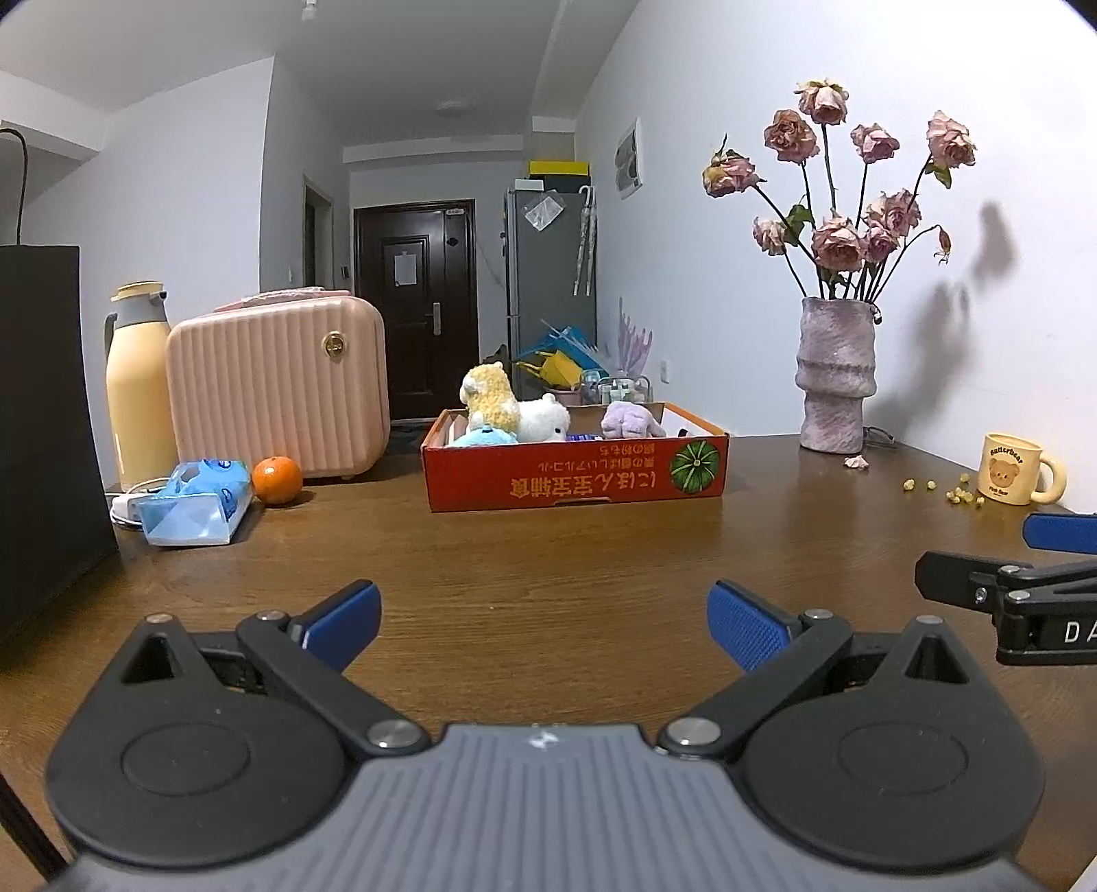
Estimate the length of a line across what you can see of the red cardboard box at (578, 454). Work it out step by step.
Actual span ≈ 32.3 cm
Opposite edges: (423, 462), (728, 448)
Apparent span = √((728 - 423)² + (462 - 448)²) = 305 px
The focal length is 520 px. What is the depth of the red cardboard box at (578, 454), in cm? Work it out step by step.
Depth = focal length × actual span / apparent span = 520 × 32.3 / 305 = 55.1 cm
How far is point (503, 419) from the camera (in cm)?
55.1
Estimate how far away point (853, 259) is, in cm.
51.5
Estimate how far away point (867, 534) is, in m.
0.43
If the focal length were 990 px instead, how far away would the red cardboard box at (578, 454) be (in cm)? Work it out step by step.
Depth = focal length × actual span / apparent span = 990 × 32.3 / 305 = 104.8 cm
